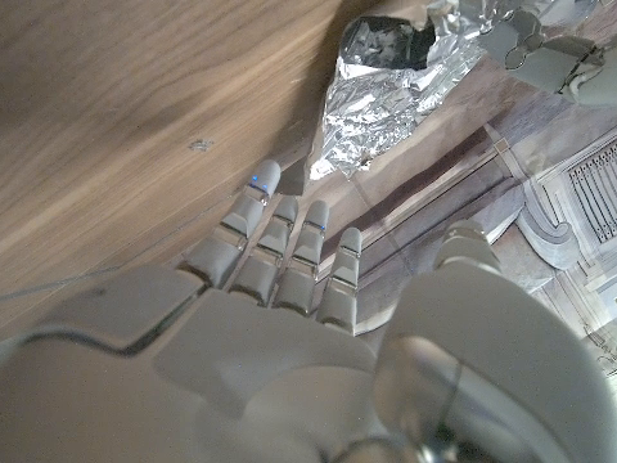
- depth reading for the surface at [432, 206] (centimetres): 67
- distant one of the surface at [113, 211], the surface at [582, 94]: surface at [113, 211]
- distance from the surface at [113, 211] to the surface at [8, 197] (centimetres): 10
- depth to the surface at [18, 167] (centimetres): 14
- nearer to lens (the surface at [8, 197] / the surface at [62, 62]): surface at [62, 62]
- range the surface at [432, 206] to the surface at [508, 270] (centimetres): 23
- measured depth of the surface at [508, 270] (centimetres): 68
